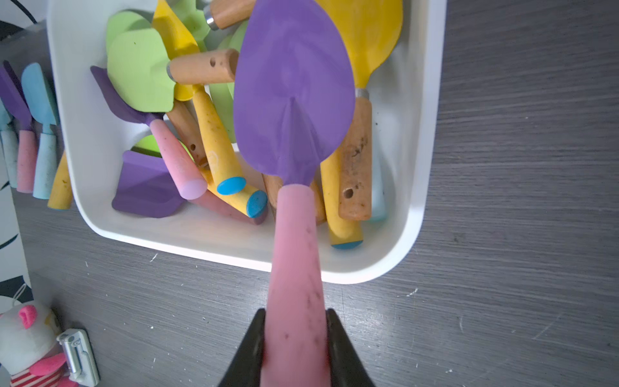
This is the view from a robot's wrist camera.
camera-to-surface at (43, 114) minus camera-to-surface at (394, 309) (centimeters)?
14.9
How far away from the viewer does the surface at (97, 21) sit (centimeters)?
22.9
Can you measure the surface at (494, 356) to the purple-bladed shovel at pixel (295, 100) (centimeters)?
24.8
